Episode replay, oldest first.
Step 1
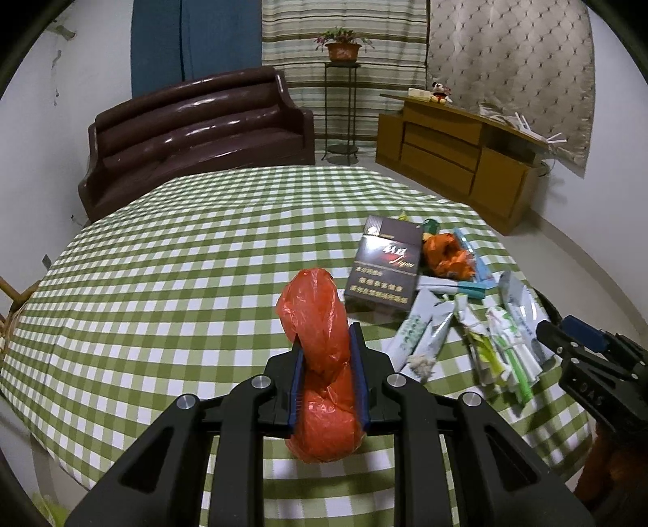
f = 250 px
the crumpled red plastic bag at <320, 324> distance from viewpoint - 0.4 ft
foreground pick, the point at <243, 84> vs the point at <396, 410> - The point at <396, 410>
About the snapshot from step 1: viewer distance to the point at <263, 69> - 5.4 ft
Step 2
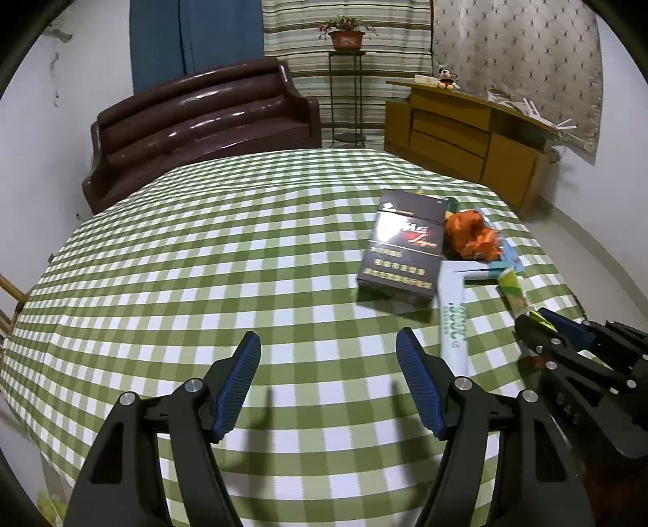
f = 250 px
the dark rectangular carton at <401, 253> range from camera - 0.6 ft
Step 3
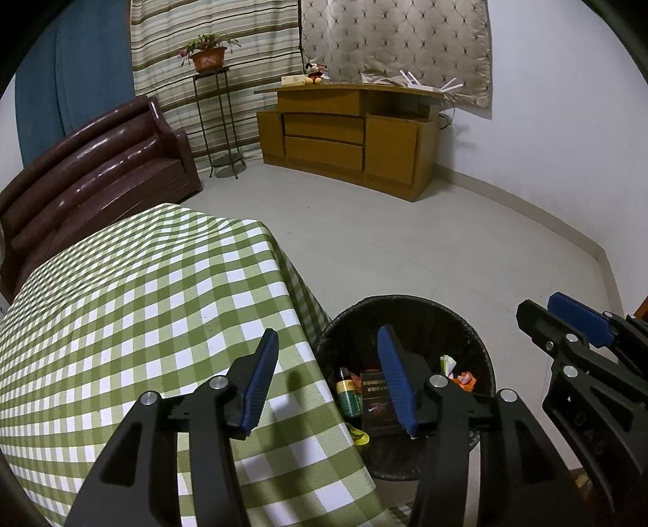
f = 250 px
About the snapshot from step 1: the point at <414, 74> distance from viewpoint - 5.5 ft
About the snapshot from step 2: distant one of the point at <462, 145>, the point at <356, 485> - The point at <462, 145>
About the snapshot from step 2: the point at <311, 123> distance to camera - 5.4 ft
